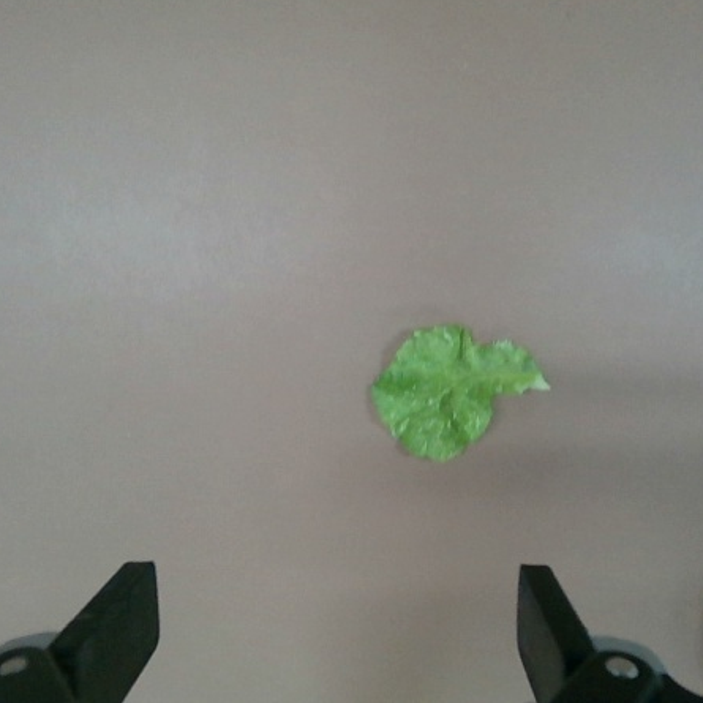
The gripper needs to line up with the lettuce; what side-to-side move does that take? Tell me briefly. It comes to 2.5 inches right.
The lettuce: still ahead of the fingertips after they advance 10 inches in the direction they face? yes
